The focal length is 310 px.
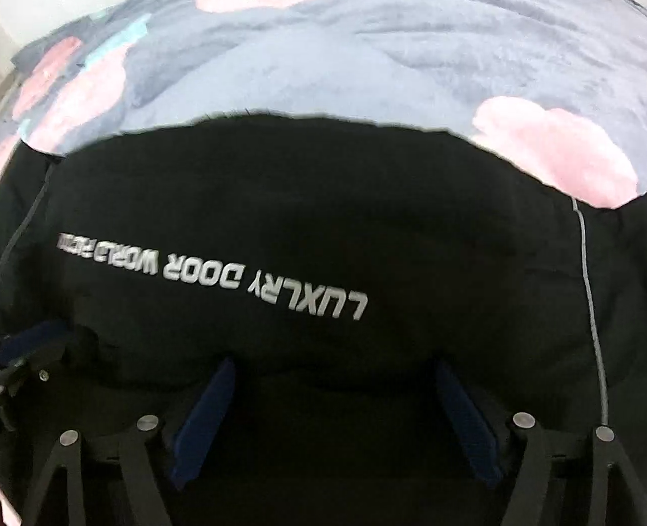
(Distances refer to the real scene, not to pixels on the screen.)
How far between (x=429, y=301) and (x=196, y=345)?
94 mm

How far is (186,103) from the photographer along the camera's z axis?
0.709ft

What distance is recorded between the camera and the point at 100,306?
0.392ft

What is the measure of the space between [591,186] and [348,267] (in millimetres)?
165

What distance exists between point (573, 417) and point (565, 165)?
0.479 ft

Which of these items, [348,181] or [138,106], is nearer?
[348,181]

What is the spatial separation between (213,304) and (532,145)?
0.650ft

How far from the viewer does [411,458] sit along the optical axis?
9.2 cm

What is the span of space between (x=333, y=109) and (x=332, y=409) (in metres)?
0.172

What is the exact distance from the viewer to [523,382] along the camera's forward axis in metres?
0.100

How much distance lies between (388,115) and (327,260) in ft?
0.372

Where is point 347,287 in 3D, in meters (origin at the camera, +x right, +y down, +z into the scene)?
(0.009, 0.009, 0.116)

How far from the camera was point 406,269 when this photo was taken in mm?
116

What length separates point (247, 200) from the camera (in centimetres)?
12.8

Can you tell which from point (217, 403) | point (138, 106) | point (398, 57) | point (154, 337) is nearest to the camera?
point (217, 403)

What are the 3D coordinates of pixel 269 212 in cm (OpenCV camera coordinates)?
(-2.2, -2.1, 12.5)

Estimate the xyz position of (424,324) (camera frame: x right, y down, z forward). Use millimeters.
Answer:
(38, 23, 111)

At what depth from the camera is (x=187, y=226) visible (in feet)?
0.412

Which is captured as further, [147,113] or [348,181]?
[147,113]

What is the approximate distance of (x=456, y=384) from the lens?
0.088 meters

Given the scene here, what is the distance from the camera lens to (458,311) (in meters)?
0.111

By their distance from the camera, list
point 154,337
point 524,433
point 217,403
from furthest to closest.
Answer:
1. point 154,337
2. point 217,403
3. point 524,433

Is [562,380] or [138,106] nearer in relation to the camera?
[562,380]
